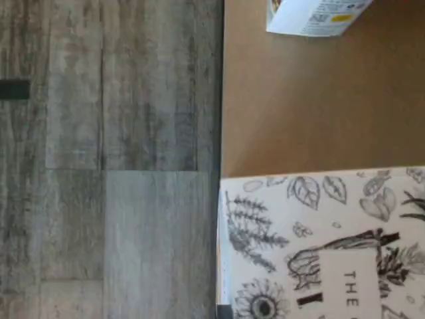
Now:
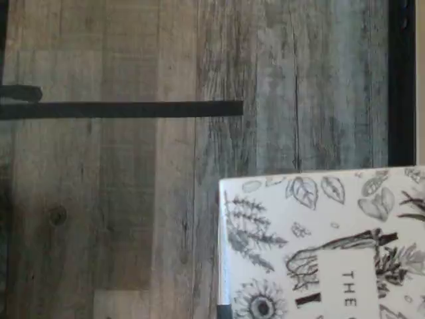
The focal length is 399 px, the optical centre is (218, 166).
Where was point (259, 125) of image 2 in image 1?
[51, 113]
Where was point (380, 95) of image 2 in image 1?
[207, 77]
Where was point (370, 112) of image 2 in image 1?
[195, 99]
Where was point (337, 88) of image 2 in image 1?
[154, 67]
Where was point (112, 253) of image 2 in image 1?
out of view
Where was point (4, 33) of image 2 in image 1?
out of view
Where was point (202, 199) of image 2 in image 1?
out of view
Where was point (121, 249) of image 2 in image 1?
out of view
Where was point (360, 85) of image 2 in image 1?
[183, 64]
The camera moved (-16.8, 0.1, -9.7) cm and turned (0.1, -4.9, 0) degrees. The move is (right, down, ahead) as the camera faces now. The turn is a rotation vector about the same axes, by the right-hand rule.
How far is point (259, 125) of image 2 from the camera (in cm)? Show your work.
Same point in image 1: (51, 113)
Lens distortion: small
With the camera's turn undone = (51, 113) rotated by (-0.1, 4.9, 0) degrees = (90, 115)
Disparity in x = 90 − 259 = -169 px
Pixels from centre = 90 − 218 = -128 px
Depth = (focal length × move right − pixels from centre × move ahead) ÷ disparity = (399 × (-16.8) − (-128) × (-9.7)) ÷ (-169) = (-6703.2 − 1241.6) ÷ (-169) = -7944.8 ÷ (-169) = 47.0 cm
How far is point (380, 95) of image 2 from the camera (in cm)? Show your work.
Same point in image 1: (207, 77)
Lens distortion: small
With the camera's turn undone = (207, 77) rotated by (-0.1, 4.9, 0) degrees = (241, 78)
Disparity in x = 241 − 380 = -139 px
Pixels from centre = 241 − 218 = 23 px
Depth = (focal length × move right − pixels from centre × move ahead) ÷ disparity = (399 × (-16.8) − 23 × (-9.7)) ÷ (-139) = (-6703.2 − (-223.1)) ÷ (-139) = -6480.1 ÷ (-139) = 46.6 cm
